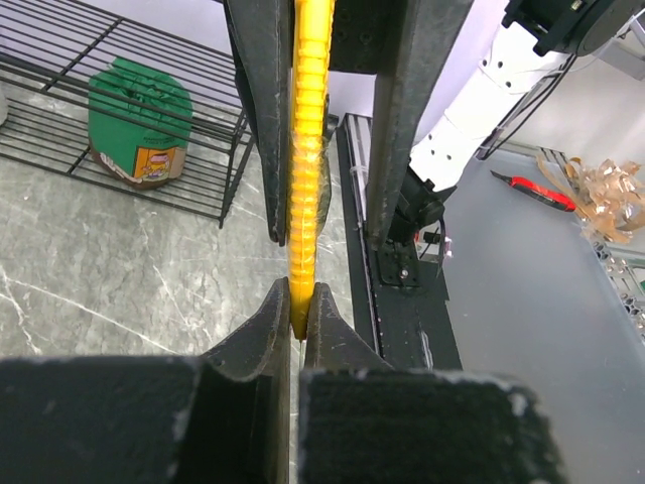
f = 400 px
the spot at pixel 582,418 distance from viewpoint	54.8 centimeters.
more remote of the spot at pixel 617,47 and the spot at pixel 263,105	The spot at pixel 617,47.
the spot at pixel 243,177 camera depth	61.8 centimeters.
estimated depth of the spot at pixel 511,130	80.4 centimeters.
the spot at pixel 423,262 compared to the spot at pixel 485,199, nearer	The spot at pixel 423,262.
